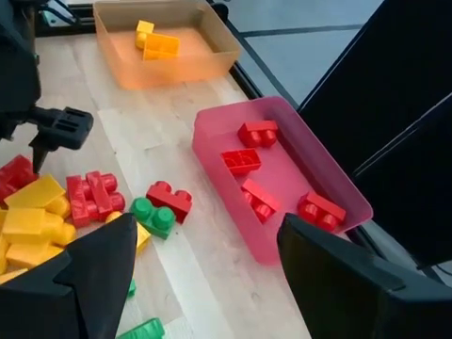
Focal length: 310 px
Passing an item from the spot of the green block seen at (155, 217) to the spot of the yellow block seen at (40, 194), which image direction does it move: right or left?
Options: right | left
left
To bring the green block seen at (155, 217) horizontally closer to the yellow block seen at (40, 194), is moving it rightward in the image the wrong way?
Options: yes | no
yes
